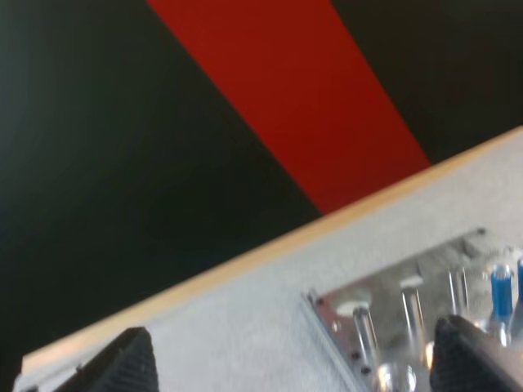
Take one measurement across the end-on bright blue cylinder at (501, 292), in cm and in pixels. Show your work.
Real size ≈ 5.3 cm
Edges: (501, 265), (501, 317)
Apparent size = 317 − 265 = 52 px
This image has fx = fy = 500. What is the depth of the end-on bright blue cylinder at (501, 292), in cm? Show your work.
Depth = focal length × real size / apparent size = 500 × 5.3 / 52 = 51.0 cm
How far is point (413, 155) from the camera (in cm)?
125.7
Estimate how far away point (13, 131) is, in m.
0.937
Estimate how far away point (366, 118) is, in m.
1.170
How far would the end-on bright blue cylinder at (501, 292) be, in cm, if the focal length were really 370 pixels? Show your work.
Depth = focal length × real size / apparent size = 370 × 5.3 / 52 = 37.7 cm
